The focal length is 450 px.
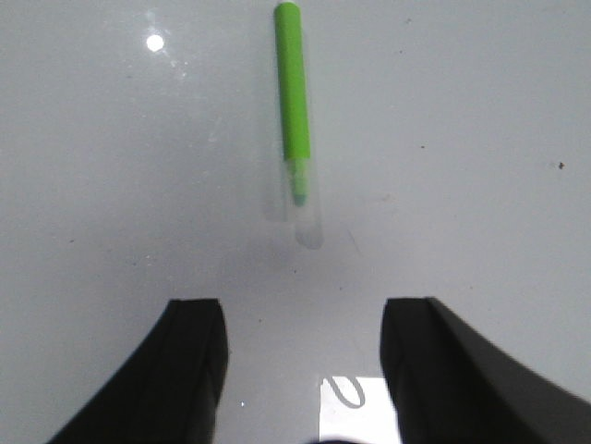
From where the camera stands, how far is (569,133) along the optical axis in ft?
0.880

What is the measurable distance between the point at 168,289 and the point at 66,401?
76 millimetres

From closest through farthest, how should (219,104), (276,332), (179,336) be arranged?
(179,336) → (276,332) → (219,104)

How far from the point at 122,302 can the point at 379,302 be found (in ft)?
0.462

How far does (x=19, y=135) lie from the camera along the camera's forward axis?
265mm

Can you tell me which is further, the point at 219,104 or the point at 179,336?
the point at 219,104

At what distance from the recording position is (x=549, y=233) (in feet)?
0.848

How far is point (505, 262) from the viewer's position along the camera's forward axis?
0.839ft

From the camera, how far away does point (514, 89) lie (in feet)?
0.895

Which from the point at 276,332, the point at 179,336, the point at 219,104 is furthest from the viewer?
the point at 219,104

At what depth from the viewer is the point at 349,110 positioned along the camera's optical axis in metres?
0.270

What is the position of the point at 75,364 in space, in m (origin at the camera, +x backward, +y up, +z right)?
(-0.244, -0.082, -0.116)

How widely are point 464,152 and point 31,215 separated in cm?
24.9

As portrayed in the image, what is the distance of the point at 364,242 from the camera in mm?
257

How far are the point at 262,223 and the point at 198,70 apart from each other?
0.329 ft

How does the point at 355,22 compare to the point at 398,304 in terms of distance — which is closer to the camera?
the point at 398,304

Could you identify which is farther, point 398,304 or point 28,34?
point 28,34

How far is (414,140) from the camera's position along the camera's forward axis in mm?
267

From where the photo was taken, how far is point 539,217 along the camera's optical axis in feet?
0.852

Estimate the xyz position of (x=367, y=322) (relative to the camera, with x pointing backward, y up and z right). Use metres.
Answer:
(-0.249, -0.061, 0.041)

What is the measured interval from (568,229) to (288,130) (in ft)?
0.551

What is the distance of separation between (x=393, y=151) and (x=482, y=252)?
0.075 m

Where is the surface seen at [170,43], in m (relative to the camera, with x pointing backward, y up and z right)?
(-0.276, 0.101, -0.074)
